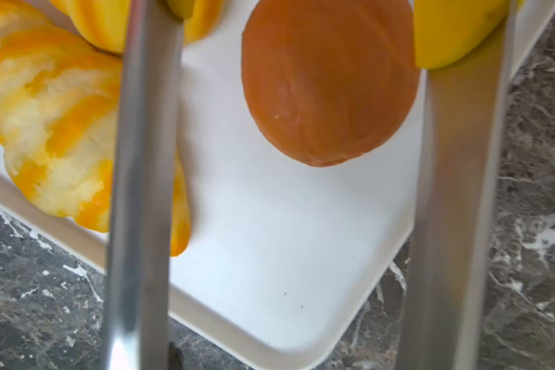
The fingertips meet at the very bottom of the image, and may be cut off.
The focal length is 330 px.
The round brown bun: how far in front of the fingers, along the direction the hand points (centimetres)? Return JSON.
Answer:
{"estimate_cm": 8.9}
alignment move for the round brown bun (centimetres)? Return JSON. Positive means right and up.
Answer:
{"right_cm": 1.6, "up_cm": 5.6}
